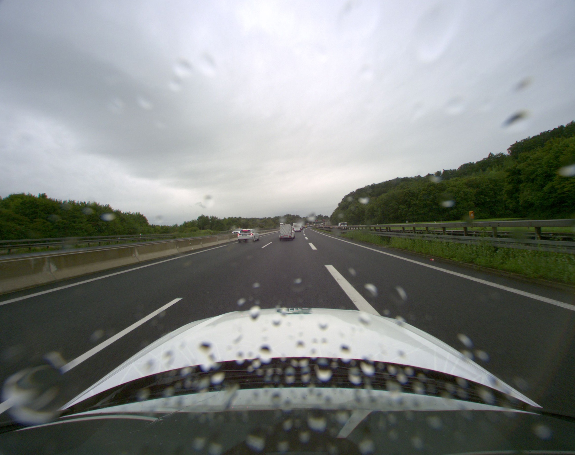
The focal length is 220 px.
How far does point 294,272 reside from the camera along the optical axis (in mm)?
7222

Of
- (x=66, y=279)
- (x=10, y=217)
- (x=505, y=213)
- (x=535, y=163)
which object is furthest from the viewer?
(x=505, y=213)

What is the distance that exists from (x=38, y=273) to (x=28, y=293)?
4.02 feet

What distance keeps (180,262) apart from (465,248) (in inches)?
479

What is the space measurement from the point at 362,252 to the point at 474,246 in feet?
17.4

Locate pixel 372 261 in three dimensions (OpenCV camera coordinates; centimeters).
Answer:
(346, 146, 916)

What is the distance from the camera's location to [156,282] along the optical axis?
6.30m

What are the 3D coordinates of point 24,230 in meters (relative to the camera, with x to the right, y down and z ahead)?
(-52.58, 0.84, 42.32)

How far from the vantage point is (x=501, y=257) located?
6963mm

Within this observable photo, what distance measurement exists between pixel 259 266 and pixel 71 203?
7449cm

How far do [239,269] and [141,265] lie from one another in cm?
497

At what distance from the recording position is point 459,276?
20.6 feet

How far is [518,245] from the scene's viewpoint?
6.54 metres

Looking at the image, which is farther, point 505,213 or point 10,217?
point 505,213

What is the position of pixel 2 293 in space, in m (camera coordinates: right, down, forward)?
(-7.24, 1.66, 5.38)

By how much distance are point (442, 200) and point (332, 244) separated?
79124 millimetres

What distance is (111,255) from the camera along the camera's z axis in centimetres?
898

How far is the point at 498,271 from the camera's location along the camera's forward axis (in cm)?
661

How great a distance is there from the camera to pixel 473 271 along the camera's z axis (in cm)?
681

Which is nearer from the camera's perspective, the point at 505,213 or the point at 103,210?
the point at 103,210

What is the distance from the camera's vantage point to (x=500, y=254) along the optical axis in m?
7.00

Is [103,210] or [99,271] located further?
[103,210]

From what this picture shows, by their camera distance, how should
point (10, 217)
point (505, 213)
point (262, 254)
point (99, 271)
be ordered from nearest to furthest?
point (99, 271) → point (262, 254) → point (10, 217) → point (505, 213)
